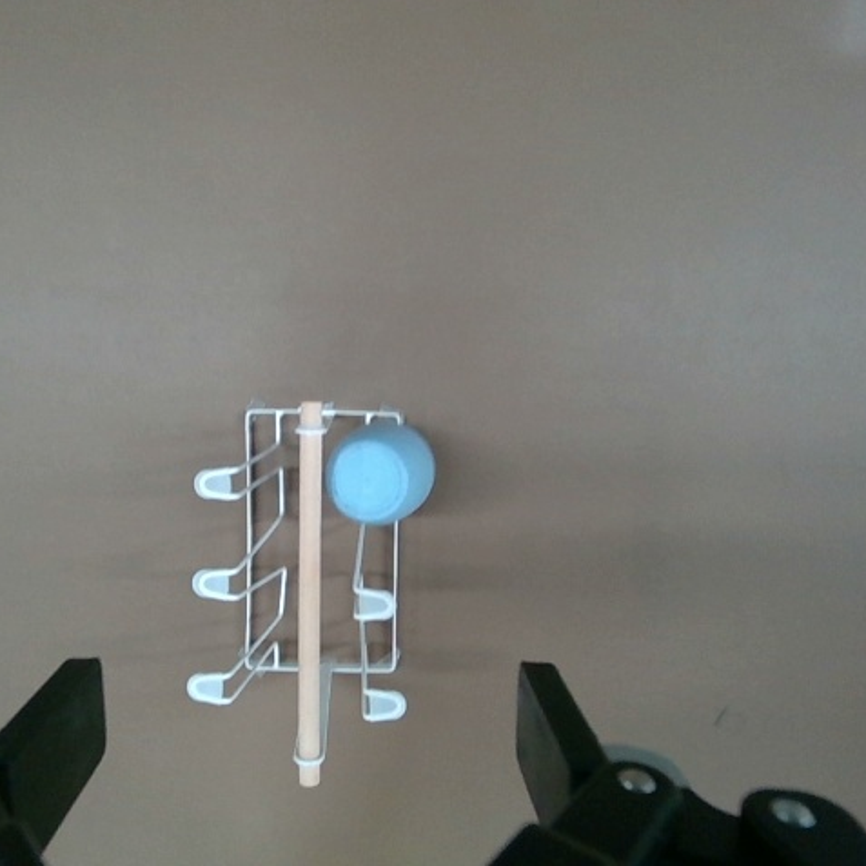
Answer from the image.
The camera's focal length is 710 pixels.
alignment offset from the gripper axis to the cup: right: 2.5 cm / up: 1.2 cm
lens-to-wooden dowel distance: 43.3 cm
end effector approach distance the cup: 28.9 cm
